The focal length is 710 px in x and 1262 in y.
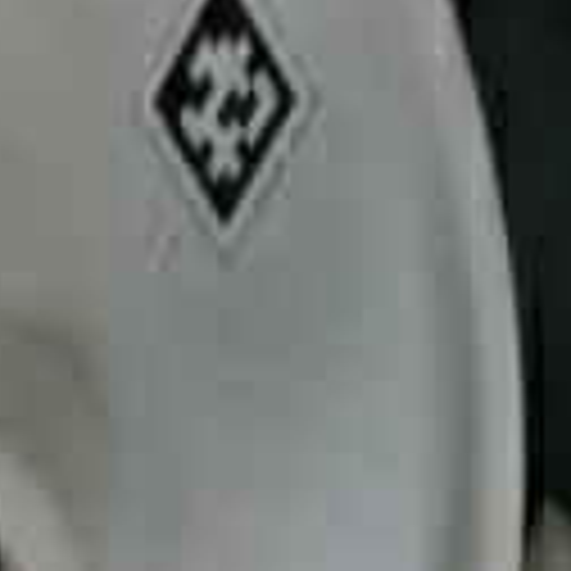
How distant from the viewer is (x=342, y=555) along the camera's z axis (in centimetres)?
15.6

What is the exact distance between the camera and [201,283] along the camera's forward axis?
14.3 centimetres

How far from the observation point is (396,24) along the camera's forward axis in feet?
0.440

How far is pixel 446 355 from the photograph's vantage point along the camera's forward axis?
147 mm

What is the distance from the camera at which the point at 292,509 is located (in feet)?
0.503

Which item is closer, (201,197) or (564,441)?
(201,197)

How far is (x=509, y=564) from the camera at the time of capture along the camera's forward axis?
144mm

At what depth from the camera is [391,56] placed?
135 mm

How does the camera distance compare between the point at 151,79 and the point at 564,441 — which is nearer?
the point at 151,79

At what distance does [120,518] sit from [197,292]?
33 mm

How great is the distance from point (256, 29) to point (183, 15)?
0.045 feet

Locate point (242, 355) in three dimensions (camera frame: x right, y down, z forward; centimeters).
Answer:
(-0.9, 0.8, 14.7)

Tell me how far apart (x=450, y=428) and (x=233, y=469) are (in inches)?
1.77

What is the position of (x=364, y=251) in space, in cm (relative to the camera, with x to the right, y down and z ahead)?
(1.6, -0.4, 14.3)

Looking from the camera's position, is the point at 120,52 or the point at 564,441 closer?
the point at 120,52

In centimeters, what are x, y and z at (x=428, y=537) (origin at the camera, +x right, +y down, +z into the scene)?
(3.0, 3.0, 15.4)

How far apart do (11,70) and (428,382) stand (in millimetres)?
89

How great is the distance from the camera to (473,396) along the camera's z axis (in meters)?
0.145

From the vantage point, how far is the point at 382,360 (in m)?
0.147

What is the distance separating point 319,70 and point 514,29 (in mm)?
40
